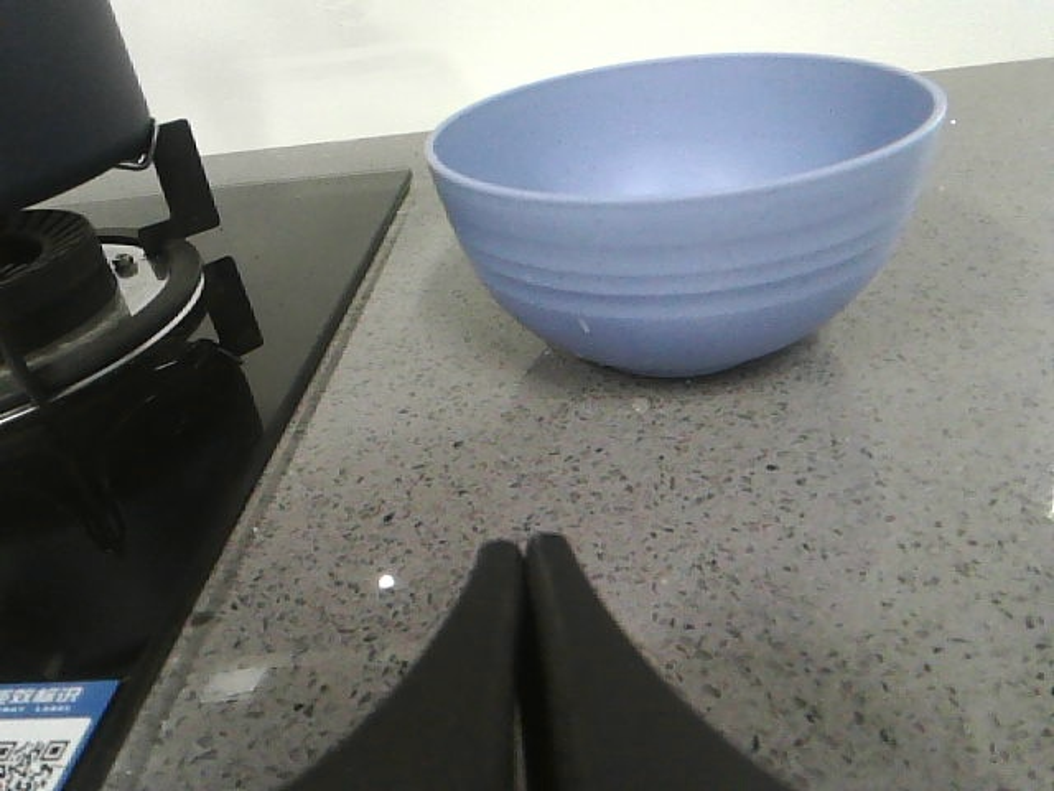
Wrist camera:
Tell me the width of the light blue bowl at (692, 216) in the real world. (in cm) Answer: 12.1 centimeters
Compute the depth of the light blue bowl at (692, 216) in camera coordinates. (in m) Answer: 0.182 meters
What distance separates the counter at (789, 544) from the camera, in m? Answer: 0.188 meters
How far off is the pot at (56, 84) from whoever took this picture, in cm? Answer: 27.3 centimeters
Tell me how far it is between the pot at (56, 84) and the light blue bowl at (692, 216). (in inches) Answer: 8.8 inches
